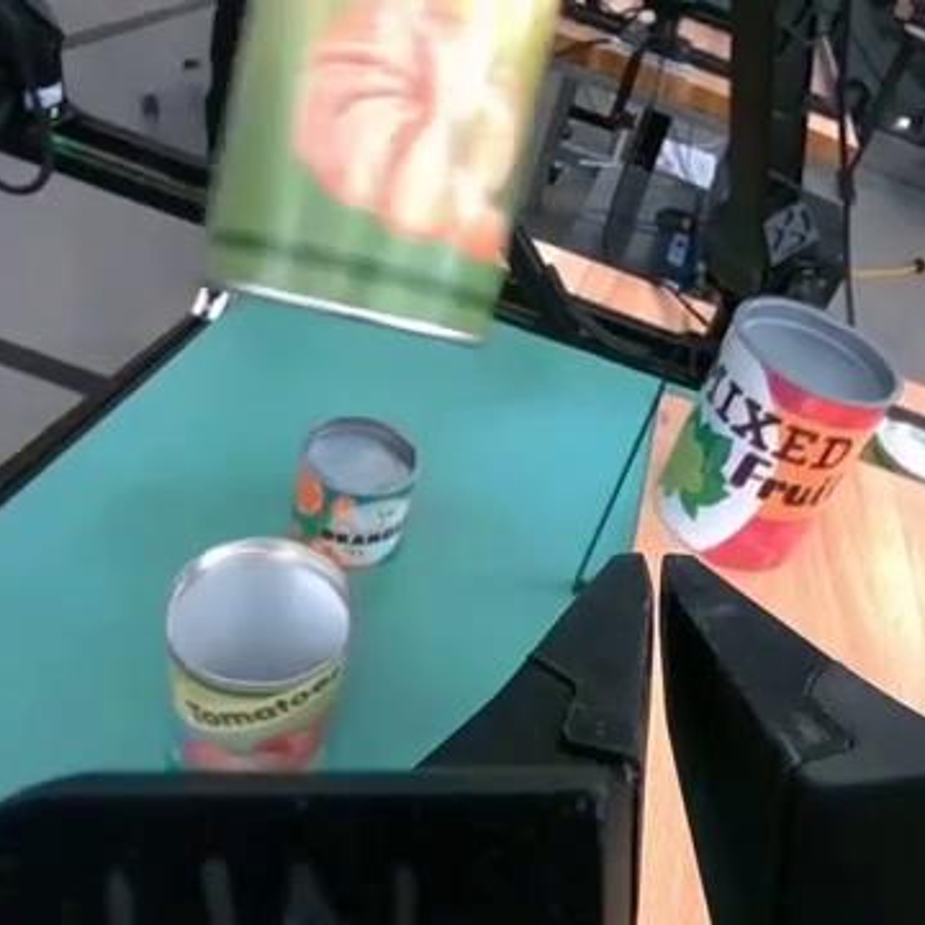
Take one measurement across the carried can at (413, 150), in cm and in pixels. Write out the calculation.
Physical size ~ 6.2 cm
Edges: (227, 113), (521, 172)
Size in the image = sqrt((521 - 227)**2 + (172 - 113)**2) = 300 px
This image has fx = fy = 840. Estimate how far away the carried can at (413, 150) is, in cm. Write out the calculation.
Distance from the camera = focal length * physical size / size in the image = 840 * 6.2 / 300 = 17.4 cm
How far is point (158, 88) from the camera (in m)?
2.740
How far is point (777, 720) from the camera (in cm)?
6.4
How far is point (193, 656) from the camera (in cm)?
28.4
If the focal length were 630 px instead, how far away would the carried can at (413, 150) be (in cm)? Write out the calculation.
Distance from the camera = focal length * physical size / size in the image = 630 * 6.2 / 300 = 13.0 cm
